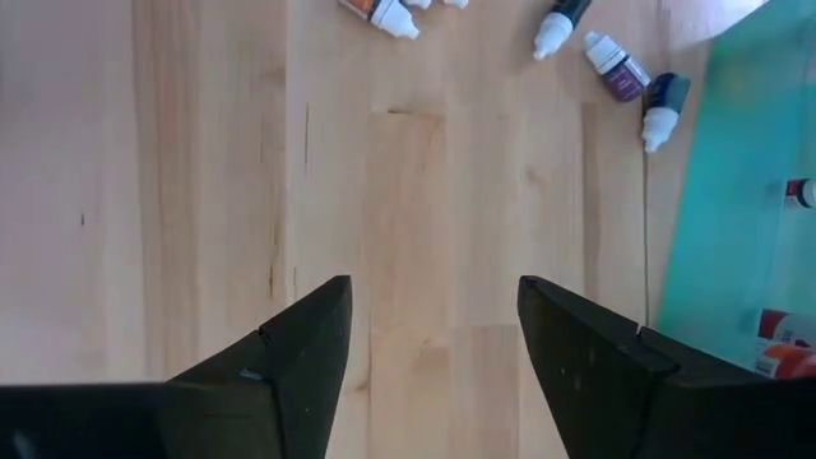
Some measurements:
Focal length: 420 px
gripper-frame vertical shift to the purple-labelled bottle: Up: 5 cm
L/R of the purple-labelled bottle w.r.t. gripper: Right
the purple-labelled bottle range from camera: 24 cm
